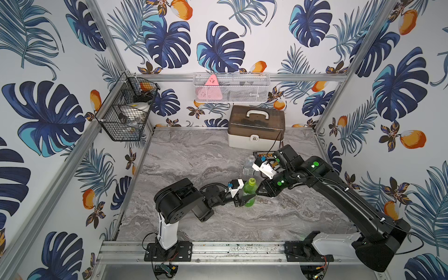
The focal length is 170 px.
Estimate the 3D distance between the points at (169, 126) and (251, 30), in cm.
81.6
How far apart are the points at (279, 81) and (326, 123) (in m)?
0.47
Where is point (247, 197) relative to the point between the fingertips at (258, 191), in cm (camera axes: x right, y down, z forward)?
-3.6, 3.8, 5.4
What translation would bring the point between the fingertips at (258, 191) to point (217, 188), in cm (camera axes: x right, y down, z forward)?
-16.3, -0.9, 0.5
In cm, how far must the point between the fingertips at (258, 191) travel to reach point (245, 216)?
22.8
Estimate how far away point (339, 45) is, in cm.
84.5
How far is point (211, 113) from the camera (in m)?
1.19
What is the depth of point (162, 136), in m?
1.20
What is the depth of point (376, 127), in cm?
77.4
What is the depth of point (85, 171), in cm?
67.9
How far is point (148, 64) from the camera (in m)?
0.92
